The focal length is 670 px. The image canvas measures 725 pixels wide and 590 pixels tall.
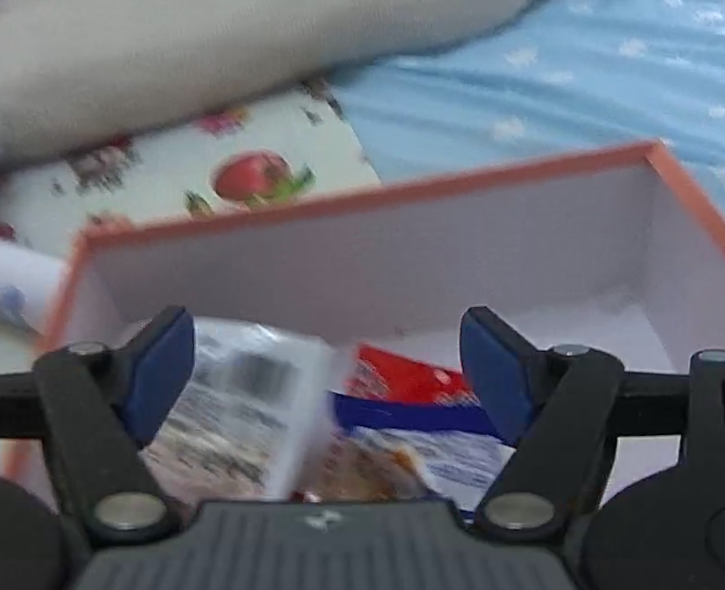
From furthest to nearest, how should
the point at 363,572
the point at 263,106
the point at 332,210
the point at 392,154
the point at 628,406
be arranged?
1. the point at 263,106
2. the point at 392,154
3. the point at 332,210
4. the point at 628,406
5. the point at 363,572

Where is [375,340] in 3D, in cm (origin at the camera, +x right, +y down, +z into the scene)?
(0.8, 2.9, 42.5)

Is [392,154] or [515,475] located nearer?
[515,475]

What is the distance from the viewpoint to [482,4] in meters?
0.681

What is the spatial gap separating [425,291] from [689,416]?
1.067 ft

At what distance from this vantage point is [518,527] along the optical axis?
0.060 meters

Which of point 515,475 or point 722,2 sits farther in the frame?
point 722,2

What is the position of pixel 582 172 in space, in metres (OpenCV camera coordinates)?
(0.124, -0.065, 0.353)

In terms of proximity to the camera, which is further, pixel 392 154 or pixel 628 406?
pixel 392 154

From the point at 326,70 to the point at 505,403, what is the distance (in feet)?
2.006

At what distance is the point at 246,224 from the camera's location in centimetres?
35.6

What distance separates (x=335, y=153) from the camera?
0.567 m

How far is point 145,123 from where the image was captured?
62.6 cm

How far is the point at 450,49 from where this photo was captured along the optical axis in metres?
0.681

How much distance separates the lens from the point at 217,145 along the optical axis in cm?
60.2

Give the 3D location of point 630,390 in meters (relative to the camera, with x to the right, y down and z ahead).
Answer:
(0.039, 0.015, 0.090)

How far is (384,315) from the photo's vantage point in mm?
411

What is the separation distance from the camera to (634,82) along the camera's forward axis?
0.594 metres

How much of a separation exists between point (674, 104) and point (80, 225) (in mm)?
561

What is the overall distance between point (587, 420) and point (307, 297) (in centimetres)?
32.3

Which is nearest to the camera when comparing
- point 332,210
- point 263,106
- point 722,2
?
point 332,210

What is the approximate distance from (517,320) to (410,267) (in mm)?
85

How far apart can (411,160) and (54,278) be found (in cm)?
29.9
